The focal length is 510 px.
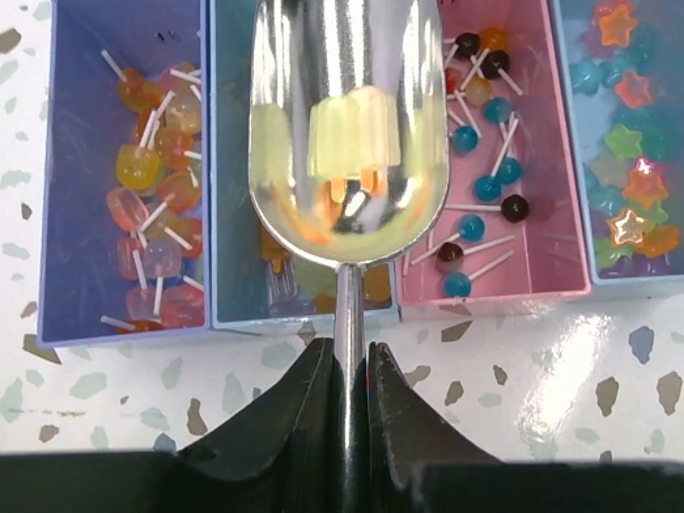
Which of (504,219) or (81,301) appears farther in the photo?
(504,219)

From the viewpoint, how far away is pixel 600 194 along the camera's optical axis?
0.25 m

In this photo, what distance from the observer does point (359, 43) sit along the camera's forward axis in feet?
0.45

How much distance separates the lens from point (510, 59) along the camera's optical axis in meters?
0.27

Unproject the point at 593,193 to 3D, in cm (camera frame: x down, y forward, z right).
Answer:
(-3.3, 25.5, 13.0)

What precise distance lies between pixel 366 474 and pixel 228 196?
6.06 inches

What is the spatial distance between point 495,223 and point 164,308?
0.577ft

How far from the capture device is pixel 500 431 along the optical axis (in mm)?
248

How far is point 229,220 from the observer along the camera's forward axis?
0.23 meters

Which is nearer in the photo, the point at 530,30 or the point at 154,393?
the point at 530,30

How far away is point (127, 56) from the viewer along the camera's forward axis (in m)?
0.29

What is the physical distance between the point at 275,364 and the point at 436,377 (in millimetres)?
84

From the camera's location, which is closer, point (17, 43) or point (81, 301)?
point (81, 301)

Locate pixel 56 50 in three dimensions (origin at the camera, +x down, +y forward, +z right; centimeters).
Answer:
(-9.4, 24.4, -13.0)

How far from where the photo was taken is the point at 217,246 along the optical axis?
21.2cm

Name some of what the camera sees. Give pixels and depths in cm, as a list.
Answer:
- metal scoop [345, 67]: 13.9 cm

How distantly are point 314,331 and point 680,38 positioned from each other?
230mm

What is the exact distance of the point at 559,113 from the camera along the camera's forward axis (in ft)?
0.66
